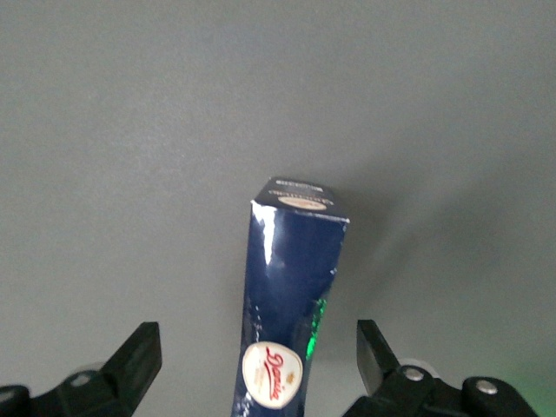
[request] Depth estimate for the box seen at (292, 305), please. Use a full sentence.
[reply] The z-distance from the camera to the box seen at (292, 305) is 13.2 cm.
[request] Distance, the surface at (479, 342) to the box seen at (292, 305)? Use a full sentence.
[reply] The direct distance between the surface at (479, 342) and the box seen at (292, 305) works out to 19.0 cm.
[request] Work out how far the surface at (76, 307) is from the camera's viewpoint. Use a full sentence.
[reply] From the lens, the surface at (76, 307) is about 25.5 cm away.
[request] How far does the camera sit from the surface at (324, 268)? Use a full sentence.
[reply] The surface at (324, 268) lies at roughly 13.1 cm from the camera.
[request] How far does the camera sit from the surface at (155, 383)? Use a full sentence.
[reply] The z-distance from the camera to the surface at (155, 383) is 25.7 cm.
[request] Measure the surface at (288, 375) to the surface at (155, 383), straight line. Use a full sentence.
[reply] The segment joining the surface at (288, 375) and the surface at (155, 383) has a length of 16.8 cm.
